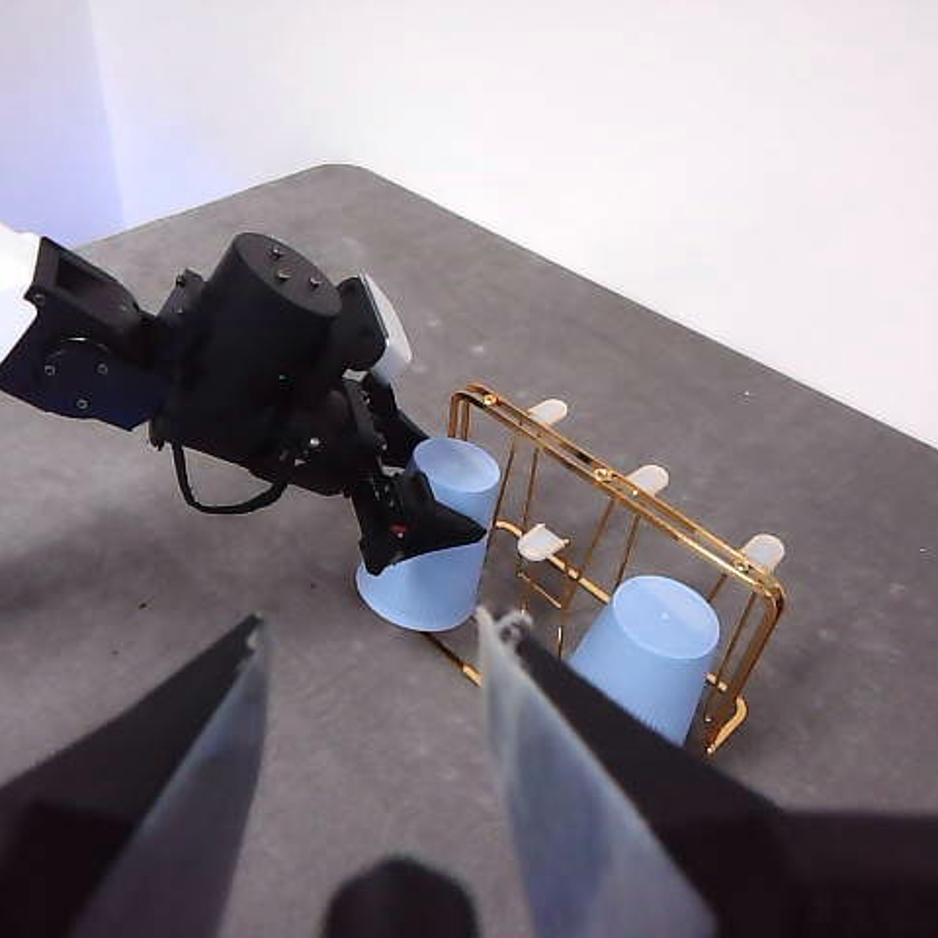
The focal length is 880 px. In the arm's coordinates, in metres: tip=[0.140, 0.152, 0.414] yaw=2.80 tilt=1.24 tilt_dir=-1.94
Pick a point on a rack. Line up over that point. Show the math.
Rack: at (727, 567)
Going straight down, the gripper lands: below the image
Error right in the image: about 0.195 m
Error up in the image: about 0.239 m
Image right, in the arm's axes = (cos(yaw), sin(yaw)) = (cos(2.80), sin(2.80)) = (-0.942, 0.335)
Image up, in the arm's axes = (-sin(yaw), cos(yaw)) = (-0.335, -0.942)
Move = error right * image right + error up * image up = 0.195 * (-0.942, 0.335) + 0.239 * (-0.335, -0.942) = (-0.264, -0.160) m
New position = tip + move = (0.140, 0.152) + (-0.264, -0.160) = (-0.124, -0.008) m
Length of the move = sqrt((-0.264)^2 + (-0.160)^2) = 0.309 m
Lined up to begin with (within 0.02 m)? 0.309 >= 0.02, so no
